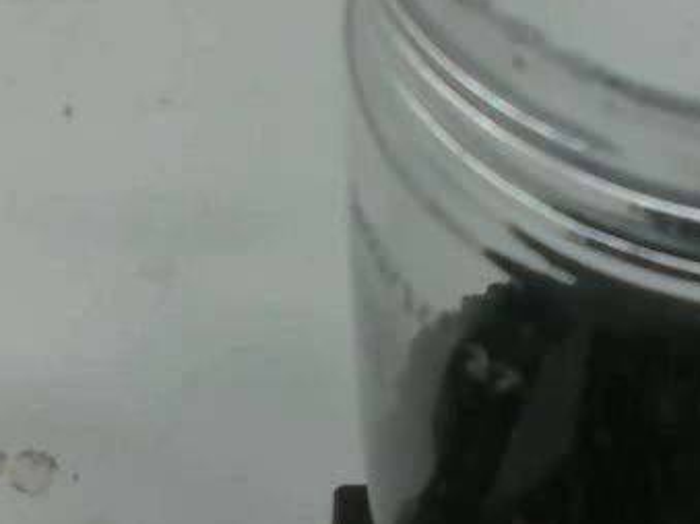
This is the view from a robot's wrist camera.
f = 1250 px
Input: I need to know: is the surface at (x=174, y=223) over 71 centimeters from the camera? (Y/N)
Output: N
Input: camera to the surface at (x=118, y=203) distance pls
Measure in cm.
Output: approx. 38.4 centimeters
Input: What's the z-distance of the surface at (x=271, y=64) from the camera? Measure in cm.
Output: approx. 40.9 centimeters
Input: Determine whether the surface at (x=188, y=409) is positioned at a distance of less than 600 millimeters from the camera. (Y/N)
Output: Y
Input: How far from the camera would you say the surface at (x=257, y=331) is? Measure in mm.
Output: approx. 355 millimeters
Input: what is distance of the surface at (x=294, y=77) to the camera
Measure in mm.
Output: approx. 405 millimeters
